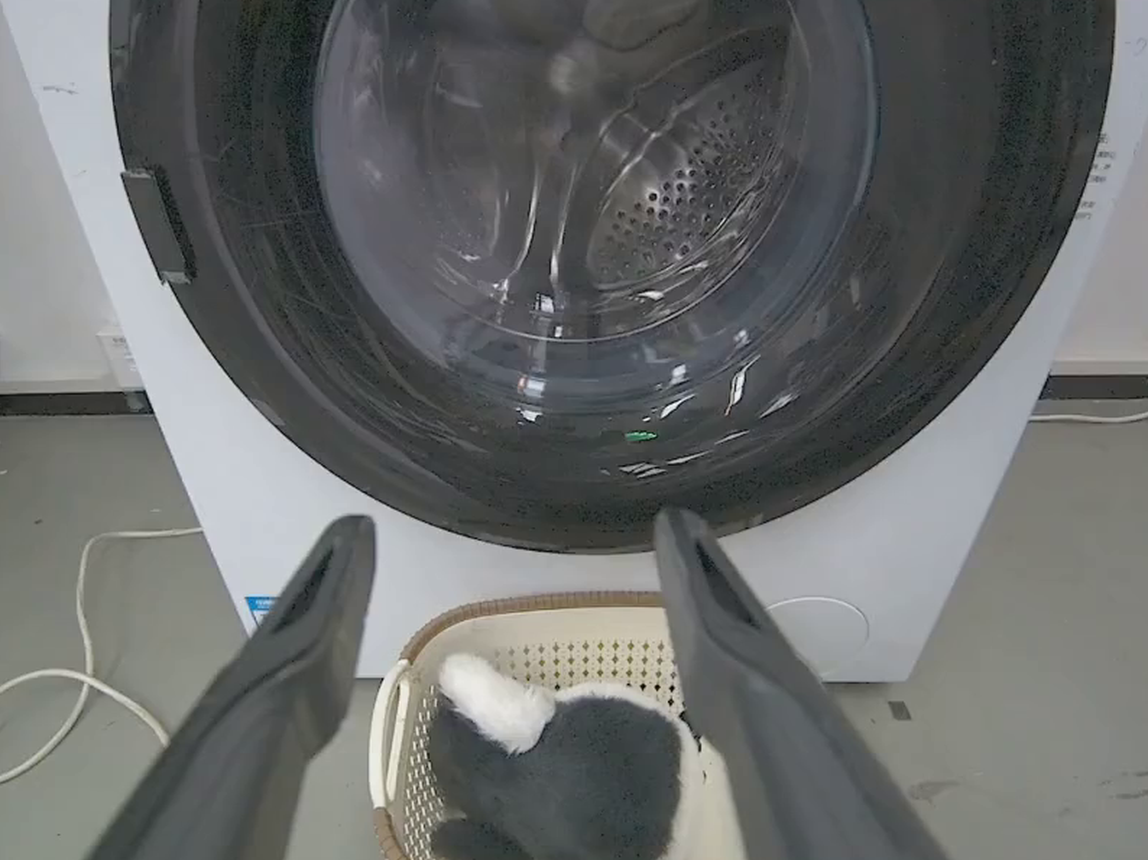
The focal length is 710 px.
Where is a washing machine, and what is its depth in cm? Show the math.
Pixel: (607, 255)
Edges: (126, 336), (1061, 336)
Size in the image = 1061 − 126 = 935 px
True size ≈ 59.5 cm
Distance = focal length × true size / size in the image = 710 × 59.5 / 935 = 45.2 cm
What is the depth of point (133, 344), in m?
0.46
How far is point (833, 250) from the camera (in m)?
0.41
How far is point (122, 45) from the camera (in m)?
0.33
